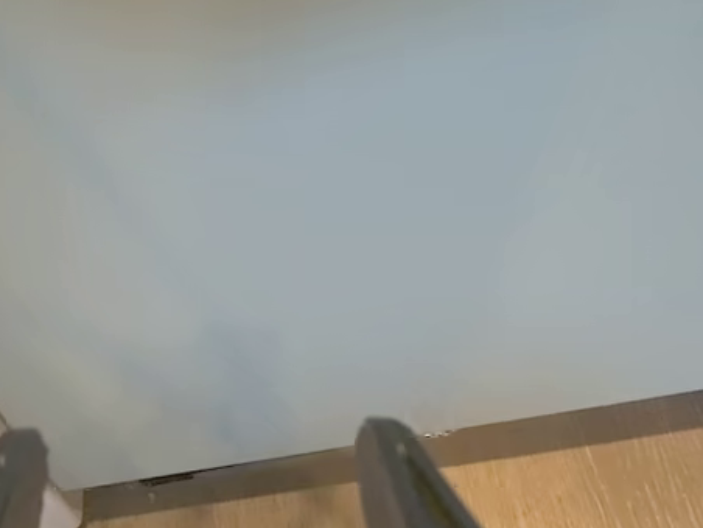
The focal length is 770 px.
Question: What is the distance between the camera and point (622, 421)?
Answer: About 49cm

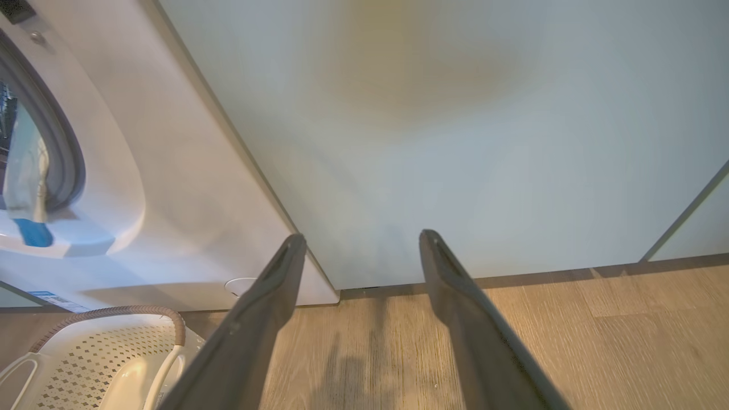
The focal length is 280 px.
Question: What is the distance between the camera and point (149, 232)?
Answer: About 32cm

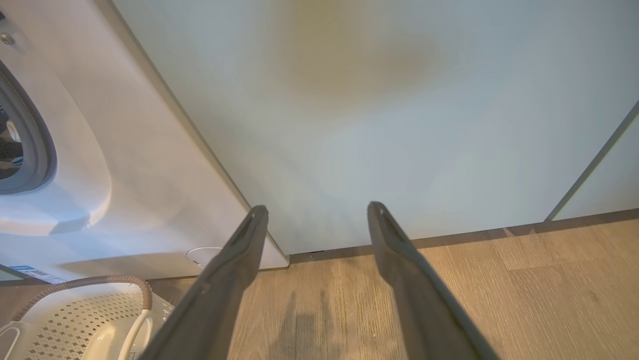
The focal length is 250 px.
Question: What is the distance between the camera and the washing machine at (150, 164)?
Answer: About 25cm

